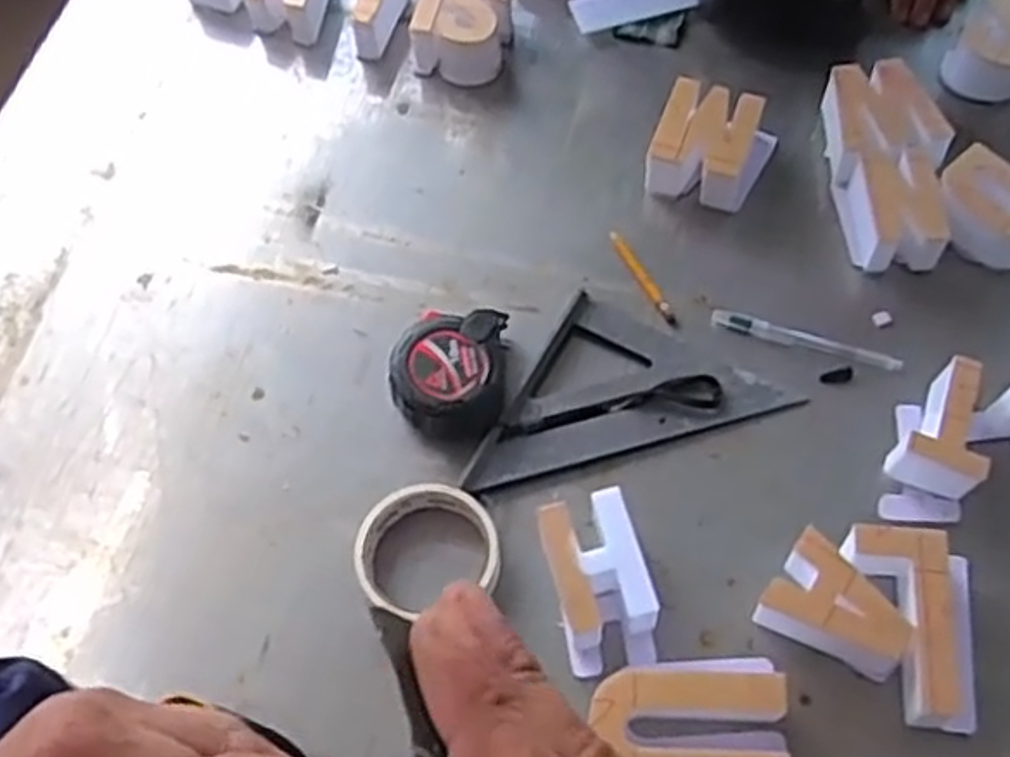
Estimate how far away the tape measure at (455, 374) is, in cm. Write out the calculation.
Edge pixels: (448, 313), (448, 440)
True size ≈ 8.8 cm
Size in pixels = 440 - 313 = 127 px
Focal length ≈ 1050 px
Distance = focal length · true size / size in pixels = 1050 · 8.8 / 127 = 72.8 cm
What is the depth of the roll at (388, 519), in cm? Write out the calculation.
Edge pixels: (352, 552), (501, 552)
True size ≈ 9.5 cm
Size in pixels = 501 - 352 = 149 px
Distance = focal length · true size / size in pixels = 1050 · 9.5 / 149 = 66.9 cm
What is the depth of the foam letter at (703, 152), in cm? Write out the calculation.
Edge pixels: (728, 88), (699, 203)
True size ≈ 9.3 cm
Size in pixels = √((728 - 699)² + (203 - 88)²) = 119 px
Distance = focal length · true size / size in pixels = 1050 · 9.3 / 119 = 82.1 cm
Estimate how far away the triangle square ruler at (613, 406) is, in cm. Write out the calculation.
Edge pixels: (462, 488), (799, 395)
True size ≈ 24.0 cm
Size in pixels = √((799 - 462)² + (488 - 395)²) = 350 px
Distance = focal length · true size / size in pixels = 1050 · 24.0 / 350 = 72.0 cm
